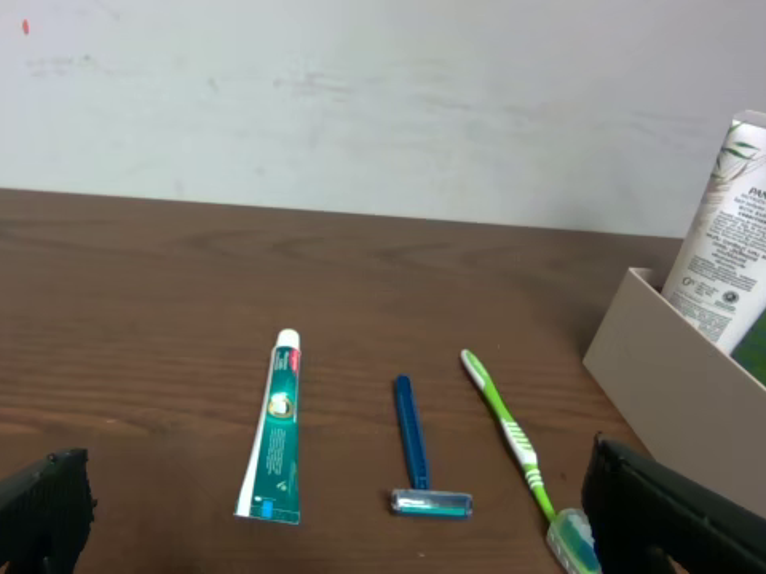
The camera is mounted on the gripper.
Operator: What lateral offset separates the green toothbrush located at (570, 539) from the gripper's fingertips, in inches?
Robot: For the green toothbrush located at (570, 539): 4.9 inches to the right.
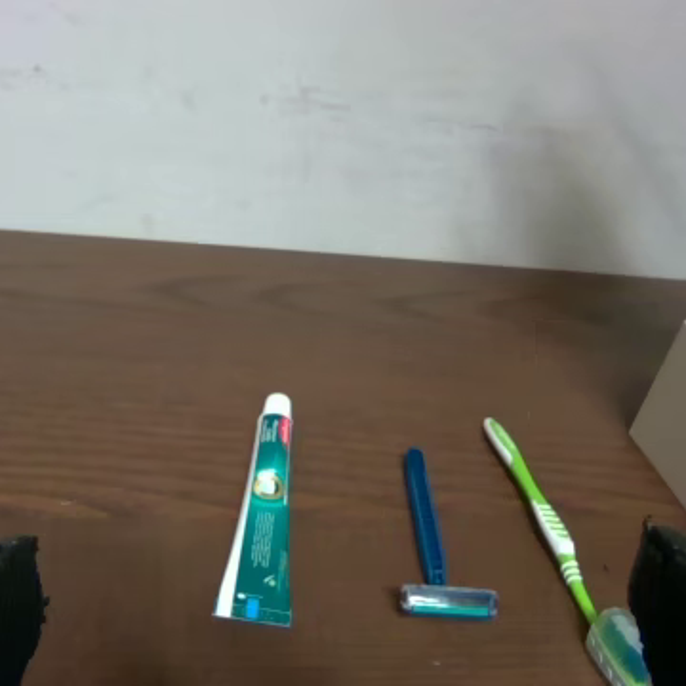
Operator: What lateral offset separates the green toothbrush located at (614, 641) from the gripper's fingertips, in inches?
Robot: For the green toothbrush located at (614, 641): 4.9 inches to the right.
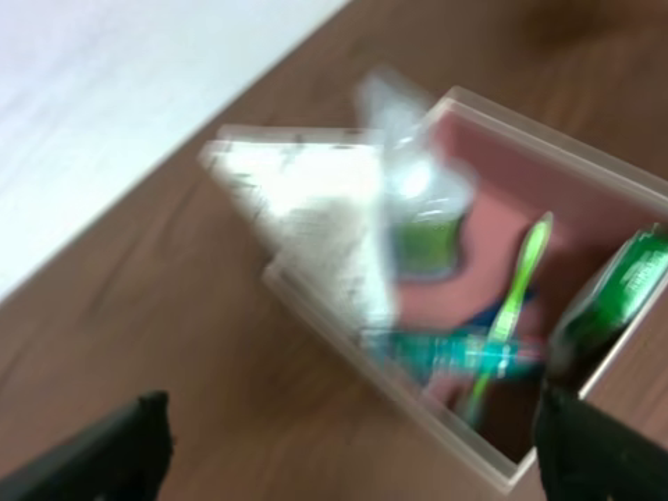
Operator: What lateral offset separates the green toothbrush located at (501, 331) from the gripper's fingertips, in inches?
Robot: For the green toothbrush located at (501, 331): 4.6 inches to the right.
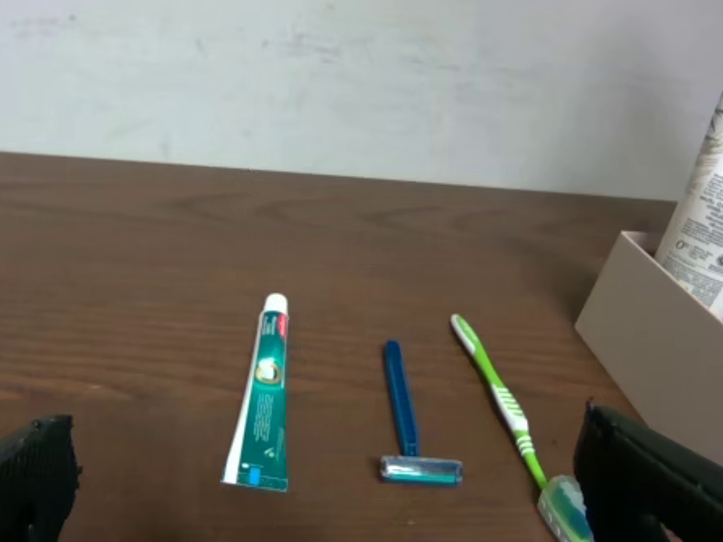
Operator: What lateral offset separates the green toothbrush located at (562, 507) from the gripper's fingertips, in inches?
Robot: For the green toothbrush located at (562, 507): 4.9 inches to the right.
